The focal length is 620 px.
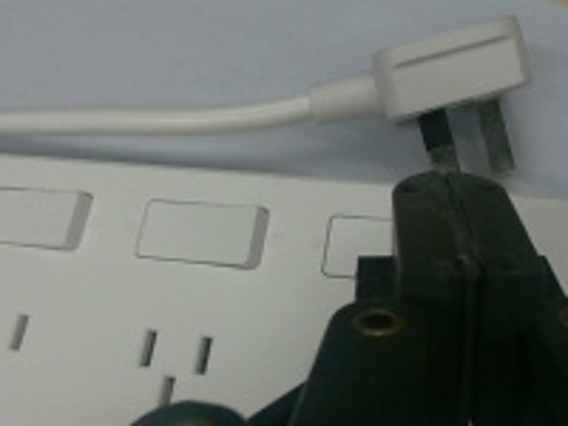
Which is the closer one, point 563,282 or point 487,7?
point 563,282

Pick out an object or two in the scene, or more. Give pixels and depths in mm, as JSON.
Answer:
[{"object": "strip", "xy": [69, 274], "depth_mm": 151}, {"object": "flat white plug", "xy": [455, 69], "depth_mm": 133}]

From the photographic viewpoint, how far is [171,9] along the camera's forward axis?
20.2 centimetres

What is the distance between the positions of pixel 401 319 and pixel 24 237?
11.2cm

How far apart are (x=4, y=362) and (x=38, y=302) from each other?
0.046 feet

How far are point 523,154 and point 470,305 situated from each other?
0.09 meters

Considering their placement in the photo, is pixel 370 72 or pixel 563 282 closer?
pixel 563 282

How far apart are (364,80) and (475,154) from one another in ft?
0.11

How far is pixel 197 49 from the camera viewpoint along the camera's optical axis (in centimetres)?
19.4

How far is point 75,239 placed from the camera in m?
0.15

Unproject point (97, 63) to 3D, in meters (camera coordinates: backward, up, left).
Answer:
(-0.201, 0.047, 0.056)

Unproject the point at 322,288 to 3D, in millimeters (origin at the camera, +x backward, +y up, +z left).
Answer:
(-134, -16, -9)

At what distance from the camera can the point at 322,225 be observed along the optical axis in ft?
0.45

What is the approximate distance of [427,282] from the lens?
7.7 centimetres

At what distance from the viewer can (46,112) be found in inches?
7.02

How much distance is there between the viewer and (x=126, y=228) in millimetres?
151

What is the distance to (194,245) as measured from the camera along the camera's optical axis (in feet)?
0.47

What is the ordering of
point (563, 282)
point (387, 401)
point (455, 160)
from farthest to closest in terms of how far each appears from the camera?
point (455, 160)
point (563, 282)
point (387, 401)
